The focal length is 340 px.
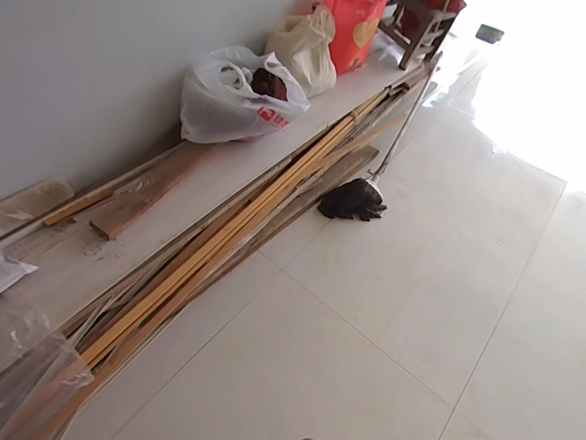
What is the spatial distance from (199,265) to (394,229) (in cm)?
90.6

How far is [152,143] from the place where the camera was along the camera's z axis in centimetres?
126.8

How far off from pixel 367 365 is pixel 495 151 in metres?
1.430

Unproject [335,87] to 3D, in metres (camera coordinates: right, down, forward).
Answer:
(0.200, -0.620, 1.607)

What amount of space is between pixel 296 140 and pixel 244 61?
0.338 m

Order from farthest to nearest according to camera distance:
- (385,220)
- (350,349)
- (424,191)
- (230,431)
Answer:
(424,191) → (385,220) → (350,349) → (230,431)

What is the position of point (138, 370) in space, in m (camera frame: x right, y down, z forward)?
(-0.527, 0.515, 1.170)

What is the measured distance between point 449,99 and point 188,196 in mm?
1974

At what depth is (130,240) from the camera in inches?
39.37

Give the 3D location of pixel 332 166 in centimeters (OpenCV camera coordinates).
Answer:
(19.6, -26.3, 169.0)

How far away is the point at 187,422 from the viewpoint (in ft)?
3.807

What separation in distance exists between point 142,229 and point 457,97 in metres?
2.173

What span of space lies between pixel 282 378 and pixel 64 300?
77.9 cm

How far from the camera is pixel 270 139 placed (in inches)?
51.67

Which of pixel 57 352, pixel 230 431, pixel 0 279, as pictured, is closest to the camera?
pixel 0 279

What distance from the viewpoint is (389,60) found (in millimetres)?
2139

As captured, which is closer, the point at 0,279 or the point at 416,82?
the point at 0,279

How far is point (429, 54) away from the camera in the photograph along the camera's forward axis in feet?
6.527

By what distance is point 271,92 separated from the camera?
3.946 ft

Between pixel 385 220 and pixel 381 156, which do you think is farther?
pixel 381 156

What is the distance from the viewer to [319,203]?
165.8 cm

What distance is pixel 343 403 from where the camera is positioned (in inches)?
48.54

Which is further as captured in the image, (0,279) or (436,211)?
(436,211)
